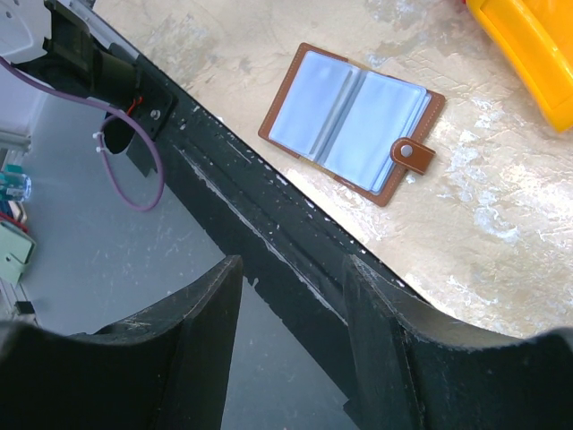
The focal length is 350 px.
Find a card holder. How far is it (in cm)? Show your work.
Location: (359, 123)
Edges: (330, 175), (379, 74)
Span in the image = sqrt((379 - 330)**2 + (175 - 74)**2) = 112 px
Real span ~ 9.8 cm
Distance from the camera = focal length * real span / span in the image = 350 * 9.8 / 112 = 30.6 cm
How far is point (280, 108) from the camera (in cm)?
35.9
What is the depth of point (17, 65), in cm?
38.2
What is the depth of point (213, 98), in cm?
43.3
